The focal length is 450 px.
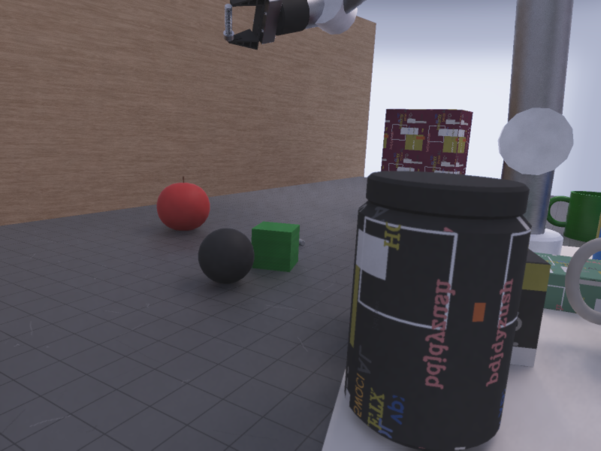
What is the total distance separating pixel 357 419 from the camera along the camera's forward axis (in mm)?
249

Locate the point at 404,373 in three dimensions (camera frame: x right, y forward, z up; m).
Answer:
(0.050, 0.216, -0.072)

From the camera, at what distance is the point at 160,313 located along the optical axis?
0.378 m

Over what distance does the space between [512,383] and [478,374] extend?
0.339ft

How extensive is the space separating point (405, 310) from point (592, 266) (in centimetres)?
34.9

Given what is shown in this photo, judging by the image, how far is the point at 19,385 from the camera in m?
0.265

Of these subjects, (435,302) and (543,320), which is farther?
(543,320)

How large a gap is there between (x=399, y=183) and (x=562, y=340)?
0.253m

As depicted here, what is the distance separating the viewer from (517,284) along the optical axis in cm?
21.4

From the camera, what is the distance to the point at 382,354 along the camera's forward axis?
0.222 m

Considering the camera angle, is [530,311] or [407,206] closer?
[407,206]

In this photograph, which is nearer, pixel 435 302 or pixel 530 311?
pixel 435 302

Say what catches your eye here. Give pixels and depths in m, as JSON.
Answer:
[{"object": "mug", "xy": [579, 215], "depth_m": 0.754}, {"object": "ball", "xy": [226, 255], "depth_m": 0.428}, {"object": "jar", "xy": [435, 306], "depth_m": 0.205}, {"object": "bolt", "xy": [228, 31], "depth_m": 0.767}]

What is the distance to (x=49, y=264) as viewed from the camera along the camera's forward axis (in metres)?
0.489

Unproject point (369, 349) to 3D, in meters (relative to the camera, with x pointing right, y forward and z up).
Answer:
(0.035, 0.229, -0.064)

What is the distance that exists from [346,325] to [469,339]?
17.2cm

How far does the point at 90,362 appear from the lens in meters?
0.294

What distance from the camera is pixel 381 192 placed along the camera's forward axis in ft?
0.719
